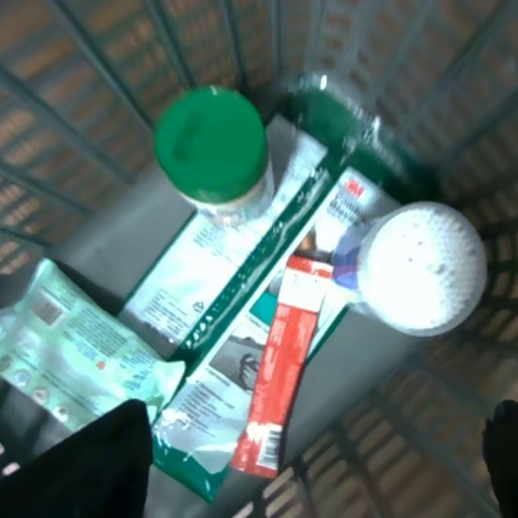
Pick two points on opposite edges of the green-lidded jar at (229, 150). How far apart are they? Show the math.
Physical size ≈ 6.1 cm
Edges: (170, 180), (263, 134)
Size in the image = √((263 - 170)² + (180 - 134)²) = 104 px
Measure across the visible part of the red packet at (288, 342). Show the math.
Physical size ≈ 15.9 cm
Edges: (252, 474), (311, 260)
Size in the image = √((311 - 252)² + (474 - 260)²) = 222 px
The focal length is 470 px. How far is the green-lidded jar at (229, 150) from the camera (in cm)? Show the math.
Distance from the camera = focal length × physical size / size in the image = 470 × 6.1 / 104 = 27.6 cm
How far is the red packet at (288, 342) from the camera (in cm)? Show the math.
Distance from the camera = focal length × physical size / size in the image = 470 × 15.9 / 222 = 33.7 cm
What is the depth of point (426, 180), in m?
0.367
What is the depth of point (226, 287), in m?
0.346
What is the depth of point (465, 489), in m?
0.200
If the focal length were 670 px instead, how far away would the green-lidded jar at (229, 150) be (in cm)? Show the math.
Distance from the camera = focal length × physical size / size in the image = 670 × 6.1 / 104 = 39.3 cm
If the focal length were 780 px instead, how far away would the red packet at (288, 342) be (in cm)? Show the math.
Distance from the camera = focal length × physical size / size in the image = 780 × 15.9 / 222 = 55.9 cm
